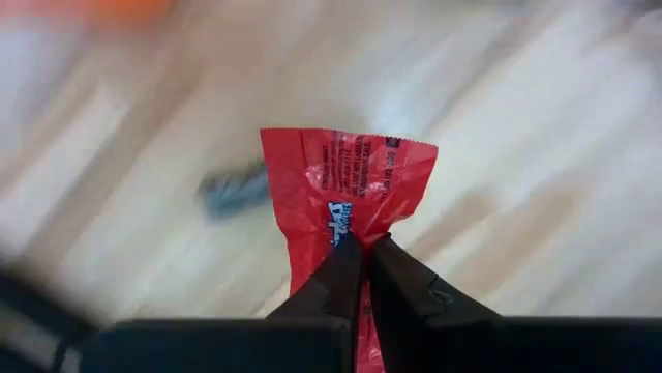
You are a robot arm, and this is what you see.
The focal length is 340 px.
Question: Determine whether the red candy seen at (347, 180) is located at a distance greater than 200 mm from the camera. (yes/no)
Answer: no

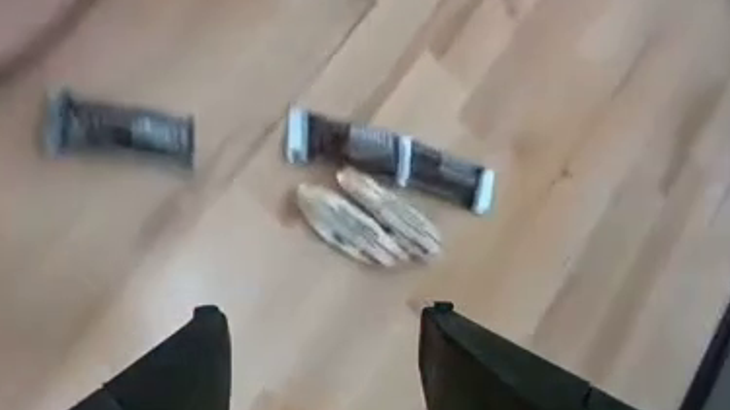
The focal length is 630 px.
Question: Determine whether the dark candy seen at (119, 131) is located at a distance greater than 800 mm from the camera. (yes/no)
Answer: no

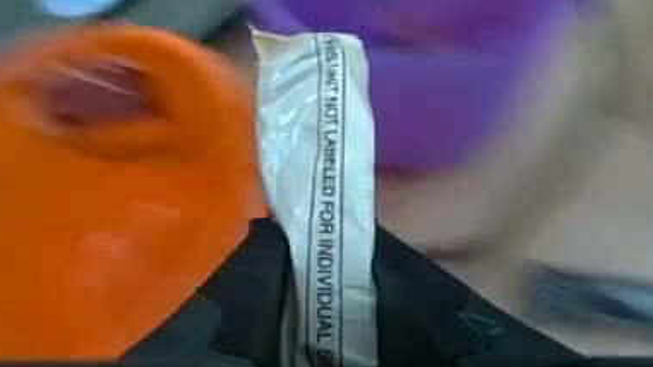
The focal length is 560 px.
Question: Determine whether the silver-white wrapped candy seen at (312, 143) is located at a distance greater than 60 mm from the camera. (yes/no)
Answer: yes

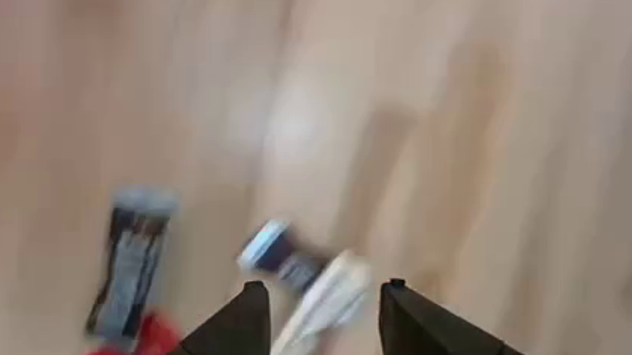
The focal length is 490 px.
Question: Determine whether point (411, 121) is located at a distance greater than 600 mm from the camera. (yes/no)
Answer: no

